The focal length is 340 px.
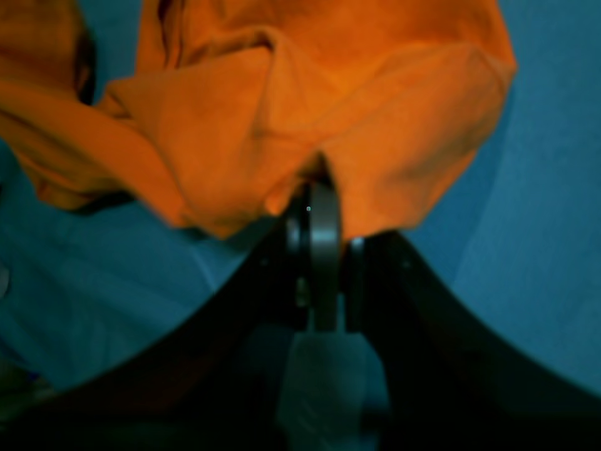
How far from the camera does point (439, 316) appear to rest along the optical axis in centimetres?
6.2

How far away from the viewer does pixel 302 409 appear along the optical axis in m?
0.204

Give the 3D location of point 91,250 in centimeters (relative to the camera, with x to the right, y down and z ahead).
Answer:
(-20.9, 2.5, 36.7)

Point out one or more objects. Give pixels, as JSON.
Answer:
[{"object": "t-shirt", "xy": [322, 94]}]

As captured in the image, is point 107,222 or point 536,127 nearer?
point 536,127

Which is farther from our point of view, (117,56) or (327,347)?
(117,56)

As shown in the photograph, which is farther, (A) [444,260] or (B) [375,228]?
(A) [444,260]

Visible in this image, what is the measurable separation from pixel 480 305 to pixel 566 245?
42 millimetres

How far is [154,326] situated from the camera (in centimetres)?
29.8

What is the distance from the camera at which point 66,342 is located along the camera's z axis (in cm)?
41.1

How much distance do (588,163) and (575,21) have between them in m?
0.057

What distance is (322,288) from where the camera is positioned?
0.097 metres

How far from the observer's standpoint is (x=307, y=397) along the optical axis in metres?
0.201

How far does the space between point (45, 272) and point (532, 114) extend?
0.527 meters

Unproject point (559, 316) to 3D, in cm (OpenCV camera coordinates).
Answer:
(10.5, 3.7, 12.8)

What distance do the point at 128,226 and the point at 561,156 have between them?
1.065 ft

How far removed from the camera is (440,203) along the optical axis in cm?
15.7

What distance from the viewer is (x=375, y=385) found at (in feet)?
0.580
